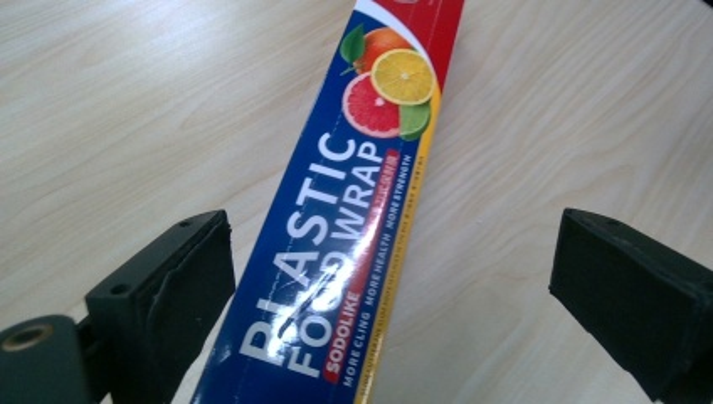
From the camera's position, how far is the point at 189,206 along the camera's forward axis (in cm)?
17.9

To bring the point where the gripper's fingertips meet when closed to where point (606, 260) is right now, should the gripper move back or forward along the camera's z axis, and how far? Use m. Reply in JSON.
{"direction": "back", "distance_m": 0.036}

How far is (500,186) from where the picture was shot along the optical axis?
0.680ft

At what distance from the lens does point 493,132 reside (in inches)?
8.71

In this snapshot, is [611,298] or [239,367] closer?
[611,298]

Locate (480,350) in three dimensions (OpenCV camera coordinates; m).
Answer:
(0.058, 0.070, 0.172)

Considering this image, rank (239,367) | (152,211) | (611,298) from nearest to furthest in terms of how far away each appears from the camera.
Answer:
(611,298), (239,367), (152,211)

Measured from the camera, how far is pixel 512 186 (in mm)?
208

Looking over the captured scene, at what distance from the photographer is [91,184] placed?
176 mm

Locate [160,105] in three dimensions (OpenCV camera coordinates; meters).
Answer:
(-0.107, -0.053, 0.197)

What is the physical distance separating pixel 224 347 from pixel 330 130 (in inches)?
3.22

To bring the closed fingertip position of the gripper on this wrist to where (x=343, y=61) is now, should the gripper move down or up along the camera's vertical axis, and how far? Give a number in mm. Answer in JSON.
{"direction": "up", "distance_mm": 66}

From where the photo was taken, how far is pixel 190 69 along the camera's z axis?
20.8 cm

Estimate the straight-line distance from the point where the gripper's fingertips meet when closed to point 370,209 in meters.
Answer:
0.015

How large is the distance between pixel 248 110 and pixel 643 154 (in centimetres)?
24.6

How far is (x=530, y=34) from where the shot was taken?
258 mm

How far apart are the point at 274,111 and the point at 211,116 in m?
0.034

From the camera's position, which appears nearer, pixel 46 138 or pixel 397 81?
pixel 397 81

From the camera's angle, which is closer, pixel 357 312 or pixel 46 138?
pixel 357 312

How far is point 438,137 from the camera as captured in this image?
0.702 ft

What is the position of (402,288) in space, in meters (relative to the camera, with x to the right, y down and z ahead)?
(0.022, 0.042, 0.178)

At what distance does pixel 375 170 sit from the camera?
0.134 meters

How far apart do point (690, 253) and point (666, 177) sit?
1.90 inches

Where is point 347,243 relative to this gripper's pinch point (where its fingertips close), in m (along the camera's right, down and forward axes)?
(-0.013, 0.006, 0.008)

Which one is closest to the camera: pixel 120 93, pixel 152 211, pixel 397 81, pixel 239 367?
pixel 239 367

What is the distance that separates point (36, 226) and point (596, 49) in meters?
0.355
